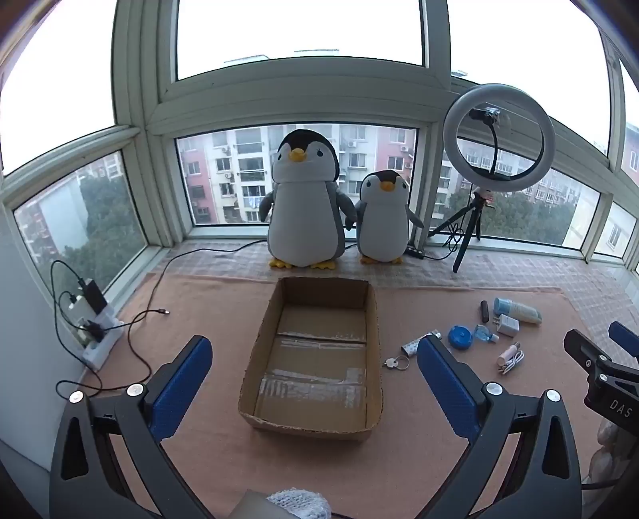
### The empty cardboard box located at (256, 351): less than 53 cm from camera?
yes

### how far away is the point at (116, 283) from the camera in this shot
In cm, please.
48.1 cm

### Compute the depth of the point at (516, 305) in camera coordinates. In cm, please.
39.8 cm

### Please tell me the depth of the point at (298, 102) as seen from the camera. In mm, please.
430 mm

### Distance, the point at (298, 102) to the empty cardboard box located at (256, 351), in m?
0.477 m

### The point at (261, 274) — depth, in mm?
557 mm

